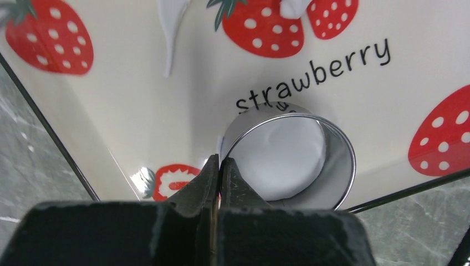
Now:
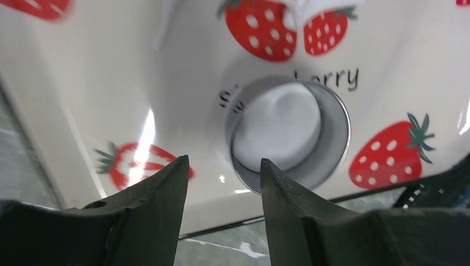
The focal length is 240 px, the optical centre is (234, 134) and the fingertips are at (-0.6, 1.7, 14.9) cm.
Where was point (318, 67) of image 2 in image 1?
[336, 50]
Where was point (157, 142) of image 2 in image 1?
[186, 161]
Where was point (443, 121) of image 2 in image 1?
out of view
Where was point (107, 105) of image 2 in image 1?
[138, 136]
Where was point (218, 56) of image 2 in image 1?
[226, 67]
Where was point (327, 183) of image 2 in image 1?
[383, 176]
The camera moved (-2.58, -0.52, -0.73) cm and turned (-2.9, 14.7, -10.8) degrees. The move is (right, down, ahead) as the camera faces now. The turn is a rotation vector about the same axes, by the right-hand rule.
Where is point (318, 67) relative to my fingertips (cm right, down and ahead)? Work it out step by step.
Same point in image 1: (336, 50)
Lens distortion: small
With the camera's turn undone = (336, 50) rotated by (2.9, -14.7, 10.8) degrees = (284, 57)
Shift in x = 284 - 318 = -34 px
Pixels from centre = 284 - 234 = 50 px
Depth = (focal length * move right - pixels from centre * move ahead) / shift = (240 * (-2.58) - 50 * (-0.73)) / (-34) = (-619.2 - (-36.5)) / (-34) = -582.7 / (-34) = 17.1 cm
Right of the camera = (x - centre x) * depth / focal length = (318 - 234) * 17.1 / 240 = 6.0 cm
Down from the camera = (y - centre y) * depth / focal length = (67 - 134) * 17.1 / 240 = -4.8 cm
From the fingertips = (right, down, depth) - fingertips = (6.0, -4.8, 17.1) - (-0.6, 1.7, 14.9) = (6.6, -6.5, 2.2) cm
Is that point where the fingertips would close? no
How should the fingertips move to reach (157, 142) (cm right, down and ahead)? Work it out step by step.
Same point in image 1: (186, 161)
Lens distortion: small
With the camera's turn undone = (186, 161) rotated by (2.9, -14.7, 10.8) degrees = (114, 134)
Shift in x = 114 - 157 = -43 px
Pixels from centre = 114 - 234 = -120 px
Depth = (focal length * move right - pixels from centre * move ahead) / shift = (240 * (-2.58) - (-120) * (-0.73)) / (-43) = (-619.2 - 87.6) / (-43) = -706.8 / (-43) = 16.4 cm
Right of the camera = (x - centre x) * depth / focal length = (157 - 234) * 16.4 / 240 = -5.3 cm
Down from the camera = (y - centre y) * depth / focal length = (142 - 134) * 16.4 / 240 = 0.5 cm
From the fingertips = (right, down, depth) - fingertips = (-5.3, 0.5, 16.4) - (-0.6, 1.7, 14.9) = (-4.7, -1.2, 1.5) cm
Is that point where the fingertips would close? no
